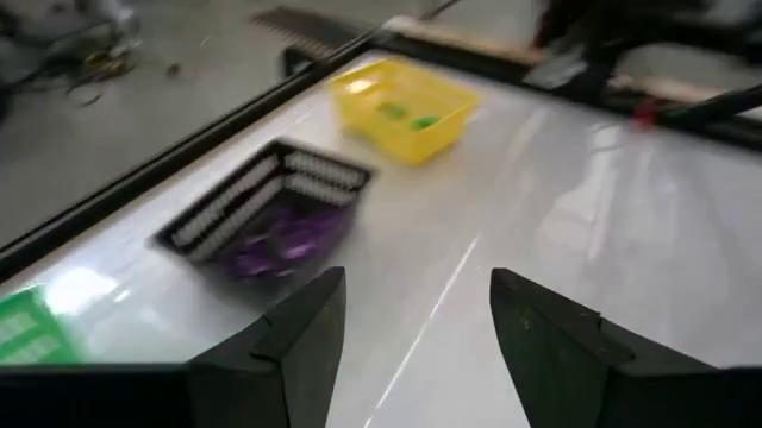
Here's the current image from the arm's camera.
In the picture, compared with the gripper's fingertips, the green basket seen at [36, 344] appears lower.
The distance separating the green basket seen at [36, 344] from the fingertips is 28.5 cm.
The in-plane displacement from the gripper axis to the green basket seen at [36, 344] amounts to 23.9 cm left and 10.9 cm down.
